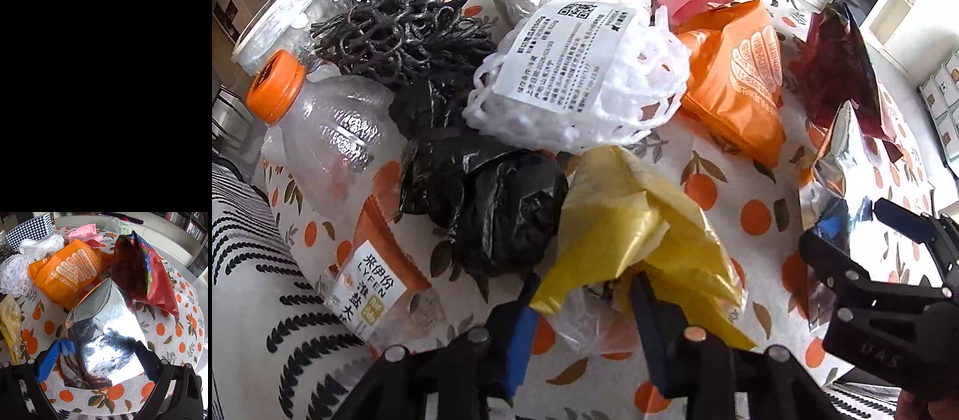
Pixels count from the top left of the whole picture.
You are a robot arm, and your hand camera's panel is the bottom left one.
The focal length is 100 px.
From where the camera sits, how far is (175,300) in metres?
0.122

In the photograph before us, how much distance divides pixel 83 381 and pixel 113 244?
1.042 feet

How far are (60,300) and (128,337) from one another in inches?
4.16

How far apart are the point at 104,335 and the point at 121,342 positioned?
2.1 centimetres

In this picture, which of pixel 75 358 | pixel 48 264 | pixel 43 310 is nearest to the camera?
pixel 75 358

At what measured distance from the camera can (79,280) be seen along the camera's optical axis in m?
0.140

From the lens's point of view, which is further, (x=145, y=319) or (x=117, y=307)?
(x=145, y=319)

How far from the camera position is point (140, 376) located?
115 millimetres

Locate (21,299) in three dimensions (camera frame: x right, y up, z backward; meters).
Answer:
(-0.162, 0.033, -0.142)

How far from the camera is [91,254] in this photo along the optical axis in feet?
0.429

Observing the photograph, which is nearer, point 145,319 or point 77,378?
point 77,378

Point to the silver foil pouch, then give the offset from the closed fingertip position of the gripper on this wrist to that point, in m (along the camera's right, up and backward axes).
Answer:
[106,333], offset (0.009, 0.017, 0.032)

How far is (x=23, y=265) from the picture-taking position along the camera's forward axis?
0.092 metres

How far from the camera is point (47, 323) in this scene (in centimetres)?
12.9

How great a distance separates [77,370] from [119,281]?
0.471ft

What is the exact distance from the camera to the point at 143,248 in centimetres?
9.7

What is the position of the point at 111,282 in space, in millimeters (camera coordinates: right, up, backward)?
(8, 37, -104)

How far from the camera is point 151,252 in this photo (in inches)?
4.36
